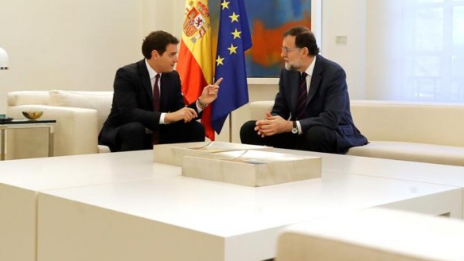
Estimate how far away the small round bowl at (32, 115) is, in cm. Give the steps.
Opposite edges: (22, 113), (43, 113)
Actual size ≈ 13.3 cm
Size in pixels = 43 - 22 = 21 px
Focal length ≈ 670 px
Distance = focal length * actual size / size in pixels = 670 * 13.3 / 21 = 424.3 cm
